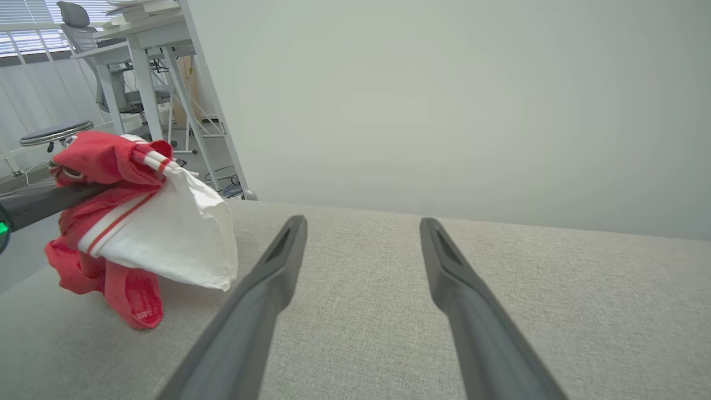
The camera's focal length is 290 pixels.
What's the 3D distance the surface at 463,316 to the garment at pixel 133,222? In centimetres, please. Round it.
29 cm.
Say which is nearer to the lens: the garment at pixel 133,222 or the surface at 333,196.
The garment at pixel 133,222.
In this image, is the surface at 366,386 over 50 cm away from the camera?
No.
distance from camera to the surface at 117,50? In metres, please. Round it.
1.30 m.
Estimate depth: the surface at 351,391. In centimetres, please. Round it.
22 cm.
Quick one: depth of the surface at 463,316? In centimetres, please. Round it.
7 cm.
